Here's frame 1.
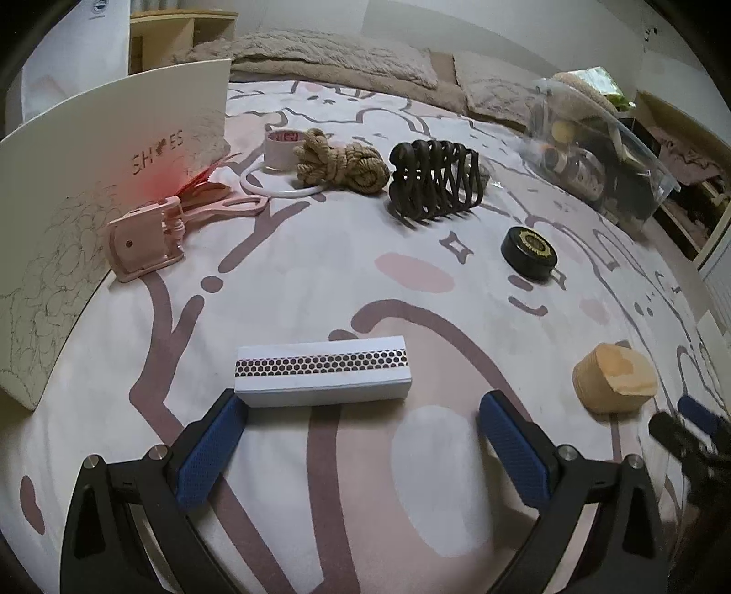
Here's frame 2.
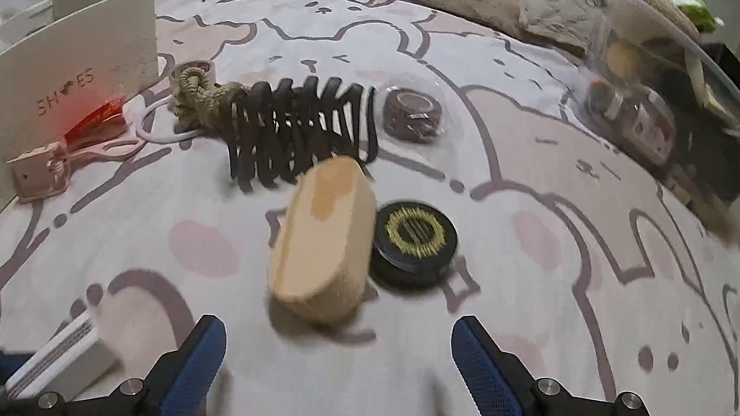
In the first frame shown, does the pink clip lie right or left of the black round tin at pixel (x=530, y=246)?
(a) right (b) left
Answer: b
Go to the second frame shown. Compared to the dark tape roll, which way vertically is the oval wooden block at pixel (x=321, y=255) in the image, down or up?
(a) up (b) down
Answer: b
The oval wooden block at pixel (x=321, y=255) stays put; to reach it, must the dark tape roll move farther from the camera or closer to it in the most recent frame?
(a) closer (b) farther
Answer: a
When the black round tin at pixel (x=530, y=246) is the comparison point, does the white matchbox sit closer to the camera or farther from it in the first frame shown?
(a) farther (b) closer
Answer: b
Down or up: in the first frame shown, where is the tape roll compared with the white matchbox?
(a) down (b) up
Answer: b
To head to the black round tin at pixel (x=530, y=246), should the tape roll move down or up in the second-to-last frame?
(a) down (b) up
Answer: a
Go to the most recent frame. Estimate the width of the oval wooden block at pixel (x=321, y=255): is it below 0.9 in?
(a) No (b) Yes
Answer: a
